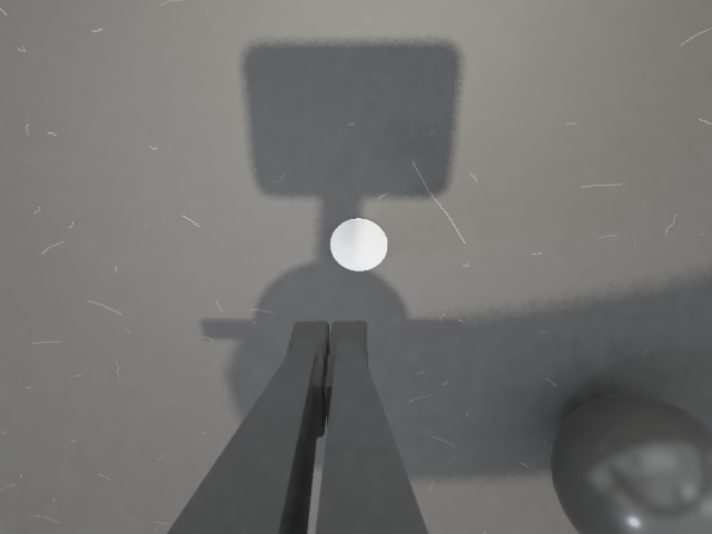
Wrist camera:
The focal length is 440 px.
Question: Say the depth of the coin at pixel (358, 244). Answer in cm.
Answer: 16.7 cm

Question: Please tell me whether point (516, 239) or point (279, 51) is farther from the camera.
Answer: point (516, 239)

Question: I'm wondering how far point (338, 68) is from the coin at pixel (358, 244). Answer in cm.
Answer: 6.2 cm

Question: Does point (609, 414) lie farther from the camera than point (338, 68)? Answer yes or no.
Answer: yes

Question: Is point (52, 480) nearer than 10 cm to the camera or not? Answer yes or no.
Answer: no

